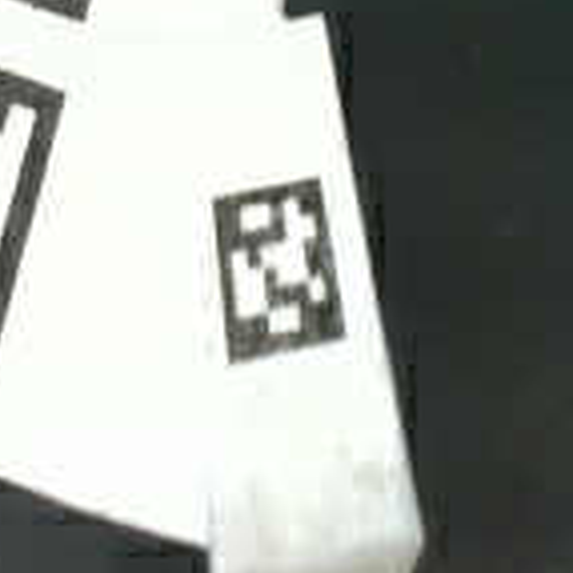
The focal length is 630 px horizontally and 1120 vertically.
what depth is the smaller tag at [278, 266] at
108 mm
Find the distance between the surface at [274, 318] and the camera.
105 mm
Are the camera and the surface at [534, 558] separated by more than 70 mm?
yes
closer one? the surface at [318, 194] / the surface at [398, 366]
the surface at [318, 194]
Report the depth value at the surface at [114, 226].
144 mm
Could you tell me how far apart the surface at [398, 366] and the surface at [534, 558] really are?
33 mm
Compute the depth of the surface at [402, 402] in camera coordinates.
135 mm
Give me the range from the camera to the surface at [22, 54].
159 mm
